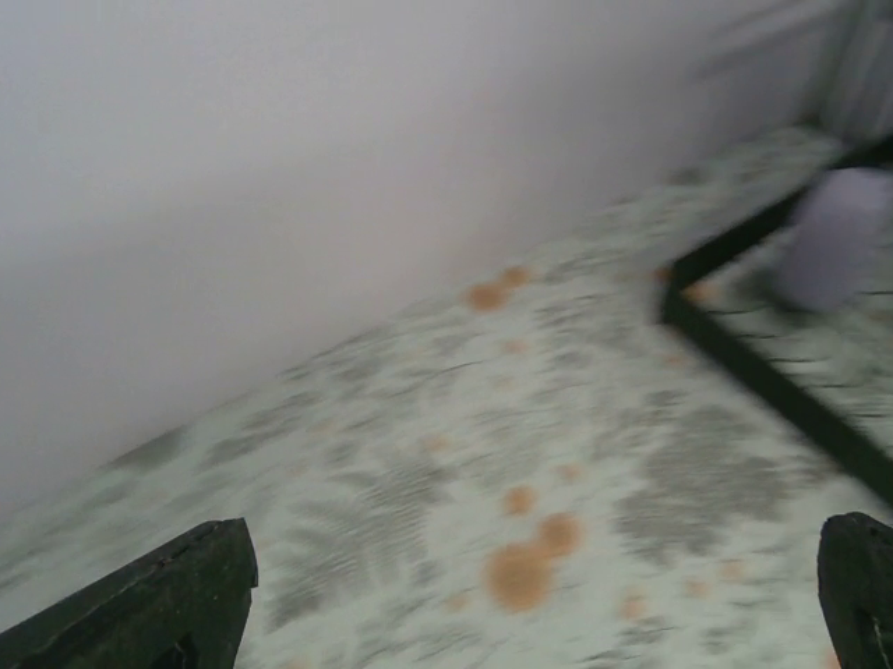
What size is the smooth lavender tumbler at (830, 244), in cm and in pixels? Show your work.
True span ≈ 12.5 cm
Edges: (806, 310), (860, 169)
Span in pixels = √((860 - 806)² + (310 - 169)²) = 151 px
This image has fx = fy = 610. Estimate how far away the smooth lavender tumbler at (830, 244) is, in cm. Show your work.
Distance from the camera = focal length × true span / span in pixels = 610 × 12.5 / 151 = 50.5 cm
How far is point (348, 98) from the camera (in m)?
0.409
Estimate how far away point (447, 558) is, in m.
0.420
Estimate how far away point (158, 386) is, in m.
0.457
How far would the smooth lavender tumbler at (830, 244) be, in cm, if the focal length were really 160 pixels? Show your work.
Distance from the camera = focal length × true span / span in pixels = 160 × 12.5 / 151 = 13.2 cm
